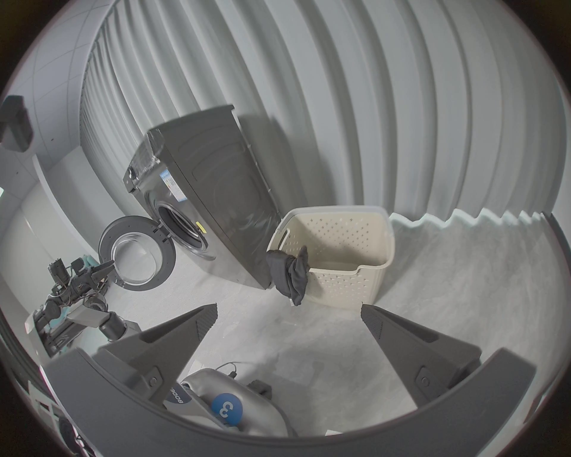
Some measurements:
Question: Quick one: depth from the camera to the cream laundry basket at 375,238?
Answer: roughly 550 mm

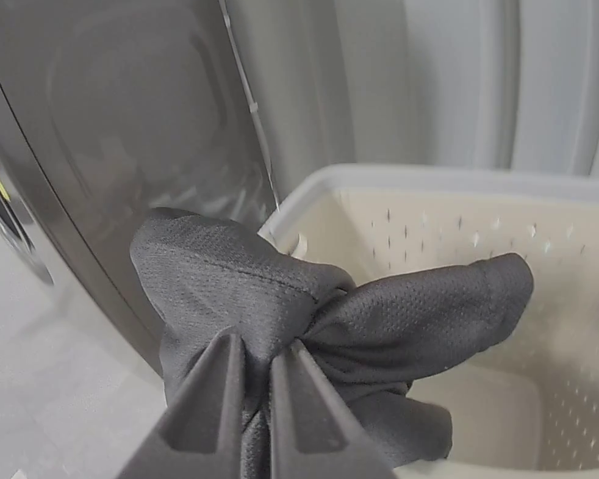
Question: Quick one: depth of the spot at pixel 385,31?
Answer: roughly 495 mm

